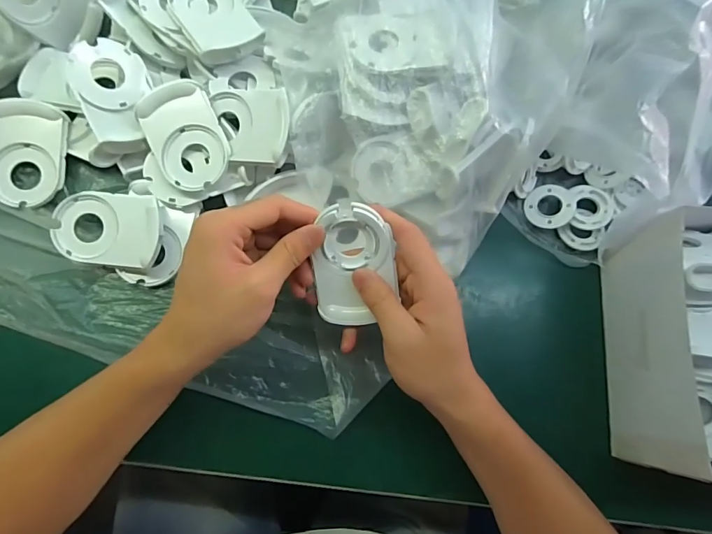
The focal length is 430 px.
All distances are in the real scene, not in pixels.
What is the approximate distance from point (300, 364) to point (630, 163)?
300 mm

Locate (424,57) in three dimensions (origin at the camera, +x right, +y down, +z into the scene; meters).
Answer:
(0.051, -0.157, 0.324)

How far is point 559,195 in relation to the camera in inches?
16.10

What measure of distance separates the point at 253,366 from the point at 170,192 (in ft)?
0.506

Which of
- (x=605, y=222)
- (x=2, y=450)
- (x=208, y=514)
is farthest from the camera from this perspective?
(x=208, y=514)

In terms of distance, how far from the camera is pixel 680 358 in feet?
1.019

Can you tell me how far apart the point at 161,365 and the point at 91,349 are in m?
0.109

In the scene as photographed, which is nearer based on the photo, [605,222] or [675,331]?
[675,331]

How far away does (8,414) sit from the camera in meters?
0.314

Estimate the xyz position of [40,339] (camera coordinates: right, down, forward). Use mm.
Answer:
(-233, 53, 318)

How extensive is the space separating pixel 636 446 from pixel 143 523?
0.465m

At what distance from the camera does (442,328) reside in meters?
0.271

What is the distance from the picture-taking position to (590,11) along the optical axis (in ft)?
1.150

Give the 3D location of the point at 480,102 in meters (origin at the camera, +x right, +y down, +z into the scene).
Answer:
(0.091, -0.121, 0.316)

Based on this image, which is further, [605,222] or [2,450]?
[605,222]

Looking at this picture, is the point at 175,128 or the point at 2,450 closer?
the point at 2,450

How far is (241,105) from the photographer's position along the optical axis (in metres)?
0.343

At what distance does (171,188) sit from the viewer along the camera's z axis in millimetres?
344

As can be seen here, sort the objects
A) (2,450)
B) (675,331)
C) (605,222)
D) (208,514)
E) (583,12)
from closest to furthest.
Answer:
(2,450)
(675,331)
(583,12)
(605,222)
(208,514)

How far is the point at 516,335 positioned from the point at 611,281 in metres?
0.104

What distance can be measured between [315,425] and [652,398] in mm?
263

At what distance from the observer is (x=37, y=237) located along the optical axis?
0.340 metres

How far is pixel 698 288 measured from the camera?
0.316 meters
